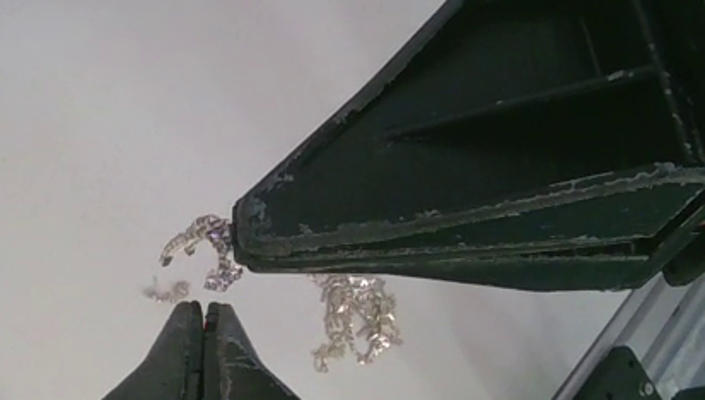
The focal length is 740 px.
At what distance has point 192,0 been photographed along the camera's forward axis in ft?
1.507

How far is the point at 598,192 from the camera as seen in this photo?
0.137 m

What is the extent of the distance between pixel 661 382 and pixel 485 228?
556 mm

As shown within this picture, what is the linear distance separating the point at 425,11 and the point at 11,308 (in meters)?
0.387

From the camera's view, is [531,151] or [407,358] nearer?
[531,151]

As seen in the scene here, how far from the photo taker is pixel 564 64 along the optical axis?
0.531 feet

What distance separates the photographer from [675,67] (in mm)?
144

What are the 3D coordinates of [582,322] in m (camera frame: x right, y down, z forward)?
(0.173, 0.095, 0.606)

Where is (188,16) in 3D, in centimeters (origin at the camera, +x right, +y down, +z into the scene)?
(-10.4, -11.5, 45.4)

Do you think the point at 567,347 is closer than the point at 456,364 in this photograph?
No

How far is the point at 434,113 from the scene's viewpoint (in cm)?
15.5

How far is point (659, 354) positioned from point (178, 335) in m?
0.601

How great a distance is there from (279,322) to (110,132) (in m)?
0.150

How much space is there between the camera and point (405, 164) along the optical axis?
151 millimetres

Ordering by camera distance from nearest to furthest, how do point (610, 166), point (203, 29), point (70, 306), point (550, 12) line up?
point (610, 166) < point (550, 12) < point (70, 306) < point (203, 29)

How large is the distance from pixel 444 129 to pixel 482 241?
0.078 feet

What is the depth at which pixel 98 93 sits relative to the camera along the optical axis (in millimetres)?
403

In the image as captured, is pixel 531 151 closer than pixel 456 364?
Yes

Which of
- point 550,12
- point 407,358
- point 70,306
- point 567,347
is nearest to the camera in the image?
point 550,12

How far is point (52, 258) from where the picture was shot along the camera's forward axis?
0.362 m

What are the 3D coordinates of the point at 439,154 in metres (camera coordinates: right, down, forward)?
(0.016, -0.009, 0.152)

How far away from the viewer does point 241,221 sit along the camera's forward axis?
0.145m

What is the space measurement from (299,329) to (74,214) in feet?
0.501
